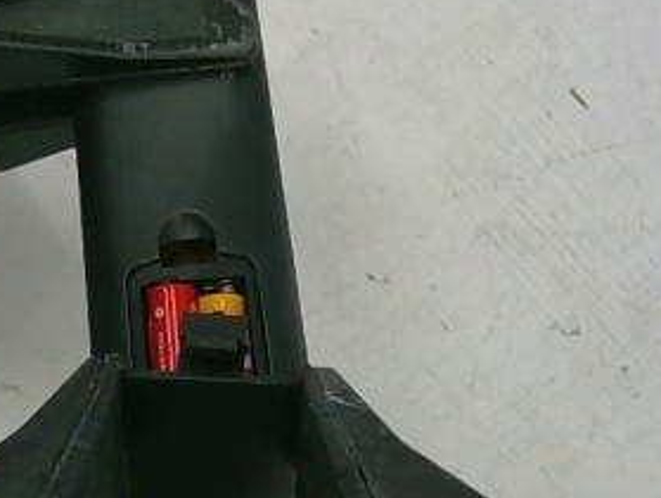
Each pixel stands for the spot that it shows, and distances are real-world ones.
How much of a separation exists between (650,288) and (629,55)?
0.382ft

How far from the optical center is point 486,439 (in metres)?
0.371

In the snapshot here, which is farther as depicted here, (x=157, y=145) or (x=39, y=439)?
(x=157, y=145)

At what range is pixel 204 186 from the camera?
20.2 centimetres

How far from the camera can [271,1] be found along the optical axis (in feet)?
1.479

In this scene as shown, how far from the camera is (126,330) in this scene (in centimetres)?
18.9

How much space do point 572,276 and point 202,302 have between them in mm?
248

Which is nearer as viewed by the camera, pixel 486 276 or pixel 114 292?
pixel 114 292

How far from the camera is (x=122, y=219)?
0.198 meters

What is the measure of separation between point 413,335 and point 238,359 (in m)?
0.237

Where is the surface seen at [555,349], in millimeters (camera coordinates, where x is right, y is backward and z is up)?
(90, -388, -41)

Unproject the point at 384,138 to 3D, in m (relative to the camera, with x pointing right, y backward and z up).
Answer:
(0.023, -0.423, 0.049)

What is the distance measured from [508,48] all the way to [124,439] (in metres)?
0.348

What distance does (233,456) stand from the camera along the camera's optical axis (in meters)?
0.151

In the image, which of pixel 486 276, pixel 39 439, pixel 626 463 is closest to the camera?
pixel 39 439

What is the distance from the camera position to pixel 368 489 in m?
0.095

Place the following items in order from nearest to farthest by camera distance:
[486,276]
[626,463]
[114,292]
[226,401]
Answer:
[226,401]
[114,292]
[626,463]
[486,276]

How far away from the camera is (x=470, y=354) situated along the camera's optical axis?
0.385 meters

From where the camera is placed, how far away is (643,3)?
18.32 inches

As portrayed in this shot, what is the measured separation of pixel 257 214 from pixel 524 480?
0.688 feet

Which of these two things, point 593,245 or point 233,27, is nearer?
point 233,27

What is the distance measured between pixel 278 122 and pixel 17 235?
4.96 inches

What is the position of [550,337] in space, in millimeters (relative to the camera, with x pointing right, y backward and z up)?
(89, -391, -36)
